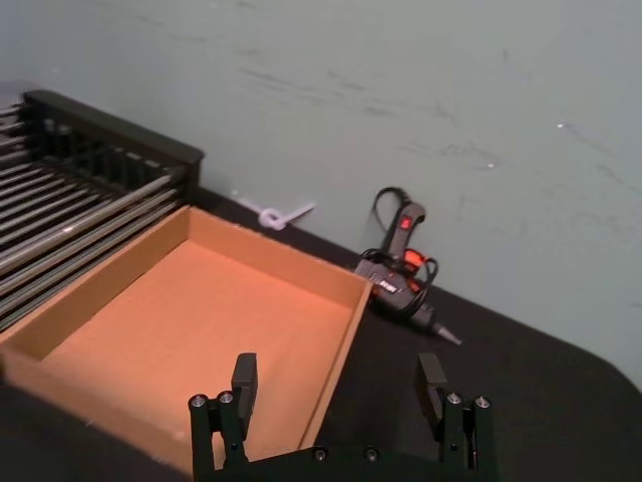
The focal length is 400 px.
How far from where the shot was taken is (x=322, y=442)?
27.0 centimetres

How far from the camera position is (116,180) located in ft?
1.368

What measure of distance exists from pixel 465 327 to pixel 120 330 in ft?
1.042

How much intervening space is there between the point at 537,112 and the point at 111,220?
1.178 ft

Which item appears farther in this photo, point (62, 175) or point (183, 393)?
point (62, 175)

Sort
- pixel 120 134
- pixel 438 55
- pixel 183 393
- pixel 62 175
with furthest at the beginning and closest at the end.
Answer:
pixel 62 175 > pixel 120 134 > pixel 438 55 > pixel 183 393

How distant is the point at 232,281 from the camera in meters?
0.377

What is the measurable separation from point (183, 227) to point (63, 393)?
0.189 meters

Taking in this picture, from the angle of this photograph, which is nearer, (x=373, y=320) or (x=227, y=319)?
(x=227, y=319)

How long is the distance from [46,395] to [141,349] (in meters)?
0.064

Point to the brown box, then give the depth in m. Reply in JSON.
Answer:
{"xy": [180, 311], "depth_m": 0.333}

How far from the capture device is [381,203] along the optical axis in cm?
41.7

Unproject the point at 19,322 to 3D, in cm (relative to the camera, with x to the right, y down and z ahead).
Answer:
(-19.1, 4.8, 24.6)

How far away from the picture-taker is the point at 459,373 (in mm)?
349

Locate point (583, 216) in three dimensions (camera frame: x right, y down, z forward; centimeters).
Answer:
(23.7, -2.8, 35.7)

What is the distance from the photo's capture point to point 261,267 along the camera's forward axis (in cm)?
38.7

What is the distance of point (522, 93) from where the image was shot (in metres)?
0.328

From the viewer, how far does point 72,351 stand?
28.1cm
